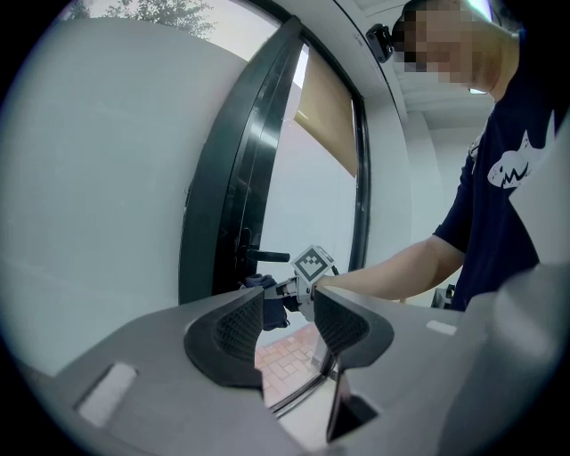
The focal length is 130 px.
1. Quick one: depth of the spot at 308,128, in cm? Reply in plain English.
The depth of the spot at 308,128 is 46.9 cm.
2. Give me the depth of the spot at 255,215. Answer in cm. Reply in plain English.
The range from the camera to the spot at 255,215 is 32.7 cm.
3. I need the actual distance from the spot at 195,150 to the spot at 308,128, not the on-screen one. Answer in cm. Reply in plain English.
The distance separating the spot at 195,150 and the spot at 308,128 is roughly 43.4 cm.
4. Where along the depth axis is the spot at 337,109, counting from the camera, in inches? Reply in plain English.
From where the picture was taken, the spot at 337,109 is about 25.0 in away.
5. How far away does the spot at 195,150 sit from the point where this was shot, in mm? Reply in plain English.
The range from the camera to the spot at 195,150 is 239 mm.
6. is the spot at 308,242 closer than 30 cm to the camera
no
